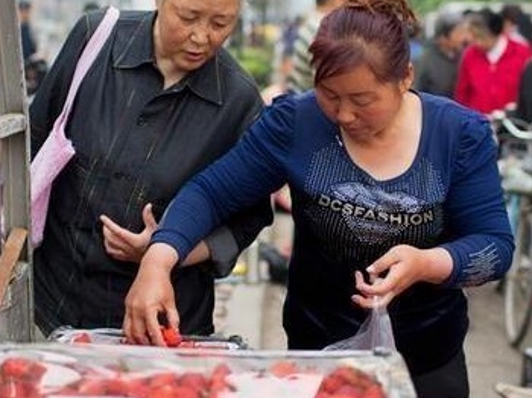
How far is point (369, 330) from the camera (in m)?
2.01
